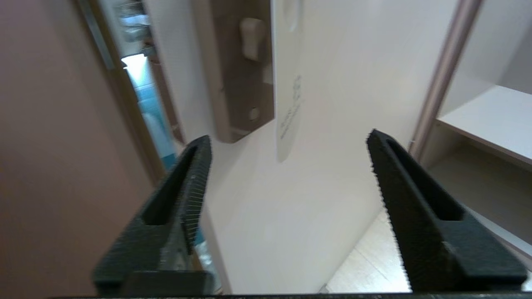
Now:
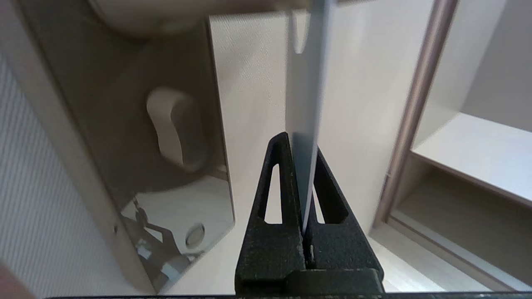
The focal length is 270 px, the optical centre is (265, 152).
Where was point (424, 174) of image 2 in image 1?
[451, 147]
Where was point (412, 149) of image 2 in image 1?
[438, 118]
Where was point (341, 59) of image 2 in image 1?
[365, 17]
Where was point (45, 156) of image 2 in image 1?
[188, 50]
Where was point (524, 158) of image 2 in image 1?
out of view
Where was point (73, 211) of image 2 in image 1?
[194, 86]
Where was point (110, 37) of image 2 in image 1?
out of view
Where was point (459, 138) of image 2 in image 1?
[490, 111]
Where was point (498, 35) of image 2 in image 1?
out of view
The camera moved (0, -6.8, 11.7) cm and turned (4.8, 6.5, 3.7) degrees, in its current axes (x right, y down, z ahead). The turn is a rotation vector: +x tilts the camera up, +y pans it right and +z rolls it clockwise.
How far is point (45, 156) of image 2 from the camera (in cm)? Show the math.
Same point in image 1: (188, 50)
Lens distortion: small
Corrected for the turn = (188, 50) rotated by (-4.8, -6.5, -3.7) degrees = (150, 78)
Parallax in x = 150 - 45 = 105 px
Pixels from centre = 150 - 265 = -115 px
Depth = (focal length * move right - pixels from centre * move ahead) / parallax = (270 * 0 - (-115) * 11.7) / 105 = (0 - (-1345.5)) / 105 = 1345.5 / 105 = 12.8 cm
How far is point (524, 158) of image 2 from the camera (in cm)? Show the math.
Same point in image 1: out of view, so can't triangulate
Estimated depth: about 91.6 cm
